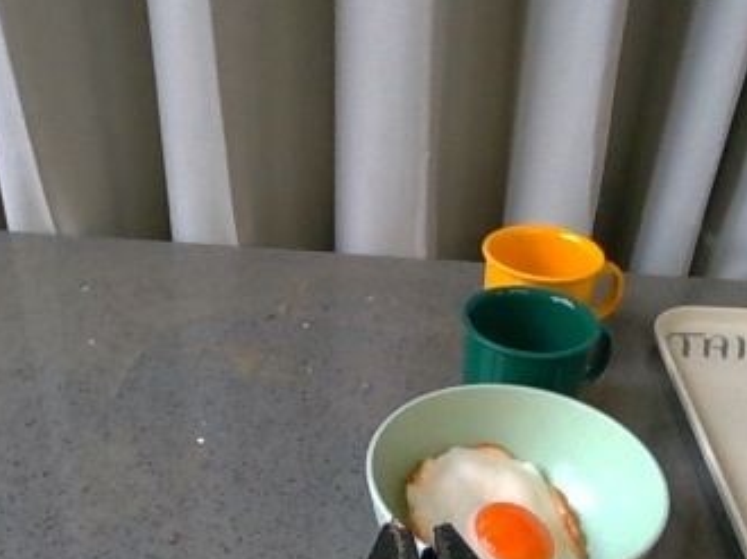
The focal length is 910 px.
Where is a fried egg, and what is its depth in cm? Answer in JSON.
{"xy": [510, 514], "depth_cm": 40.3}
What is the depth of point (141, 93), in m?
0.674
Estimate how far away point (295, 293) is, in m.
0.642
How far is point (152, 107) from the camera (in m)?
0.680
